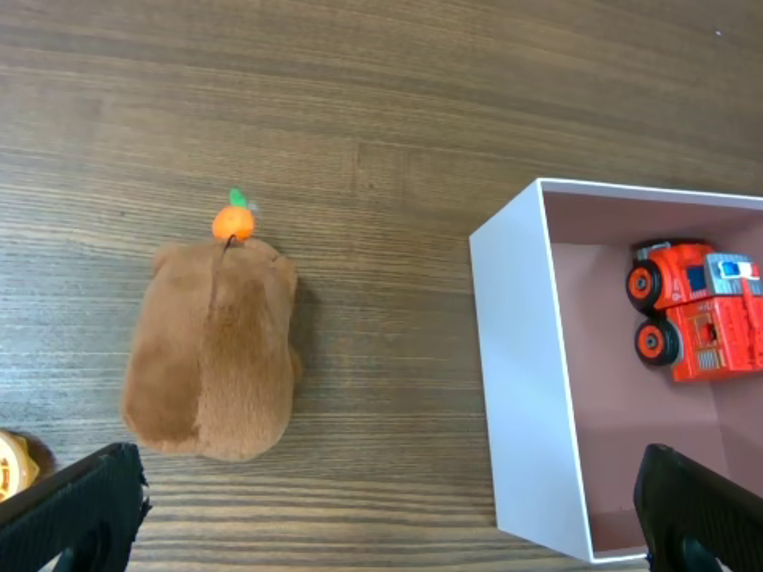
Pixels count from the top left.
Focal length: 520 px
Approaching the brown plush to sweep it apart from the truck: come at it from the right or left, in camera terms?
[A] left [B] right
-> B
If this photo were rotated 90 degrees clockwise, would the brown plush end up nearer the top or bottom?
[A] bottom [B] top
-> B
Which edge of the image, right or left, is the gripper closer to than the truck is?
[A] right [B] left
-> B
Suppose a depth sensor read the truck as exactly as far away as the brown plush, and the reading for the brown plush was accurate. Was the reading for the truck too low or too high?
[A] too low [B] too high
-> A
